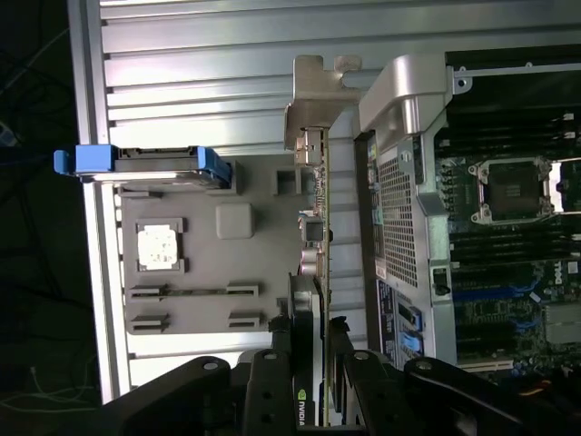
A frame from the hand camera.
Find the distance between the gpu at x=318, y=228 and the camera.
(A) 1424 millimeters (B) 322 millimeters (C) 153 millimeters (D) 677 millimeters
C
how far between the gpu at x=318, y=228 and the point at x=84, y=376
(A) 365 millimeters (B) 724 millimeters (C) 2853 millimeters (D) 1438 millimeters
D
I need to know if the point at x=105, y=156 is closer than 600 millimeters to the camera.
(A) Yes (B) No
A
How far apart are the point at x=105, y=156 and the point at x=407, y=213 in real space, point to point?
(A) 124 millimeters (B) 240 millimeters
B
